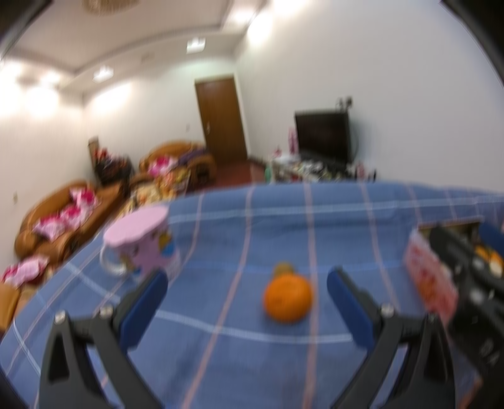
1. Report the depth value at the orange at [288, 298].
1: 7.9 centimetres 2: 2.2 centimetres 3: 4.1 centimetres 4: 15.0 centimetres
4: 15.0 centimetres
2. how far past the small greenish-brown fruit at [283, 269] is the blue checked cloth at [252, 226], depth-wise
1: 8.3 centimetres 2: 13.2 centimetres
1: 8.3 centimetres
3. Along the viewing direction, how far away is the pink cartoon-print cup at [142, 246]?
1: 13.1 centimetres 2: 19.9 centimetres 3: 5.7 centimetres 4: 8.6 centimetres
2: 19.9 centimetres
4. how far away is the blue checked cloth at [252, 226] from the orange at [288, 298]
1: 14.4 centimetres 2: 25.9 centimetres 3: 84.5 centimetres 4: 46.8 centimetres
1: 14.4 centimetres
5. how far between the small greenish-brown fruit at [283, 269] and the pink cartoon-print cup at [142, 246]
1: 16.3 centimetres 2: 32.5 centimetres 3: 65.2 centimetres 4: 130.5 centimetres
1: 16.3 centimetres
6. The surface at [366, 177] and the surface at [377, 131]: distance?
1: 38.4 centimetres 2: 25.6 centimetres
1: 38.4 centimetres
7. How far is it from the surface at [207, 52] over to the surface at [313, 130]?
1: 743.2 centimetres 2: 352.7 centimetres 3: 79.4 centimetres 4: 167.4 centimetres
2: 352.7 centimetres
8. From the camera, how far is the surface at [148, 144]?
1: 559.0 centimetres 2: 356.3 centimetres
2: 356.3 centimetres
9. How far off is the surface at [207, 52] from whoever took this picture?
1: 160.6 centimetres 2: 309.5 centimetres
2: 309.5 centimetres
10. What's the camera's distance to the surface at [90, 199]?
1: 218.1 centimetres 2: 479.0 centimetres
1: 218.1 centimetres
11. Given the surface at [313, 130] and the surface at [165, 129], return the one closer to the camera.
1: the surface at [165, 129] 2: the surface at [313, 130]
2: the surface at [313, 130]
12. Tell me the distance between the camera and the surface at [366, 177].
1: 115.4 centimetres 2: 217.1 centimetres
1: 115.4 centimetres
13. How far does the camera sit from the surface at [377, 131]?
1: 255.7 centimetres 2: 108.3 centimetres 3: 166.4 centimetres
2: 108.3 centimetres
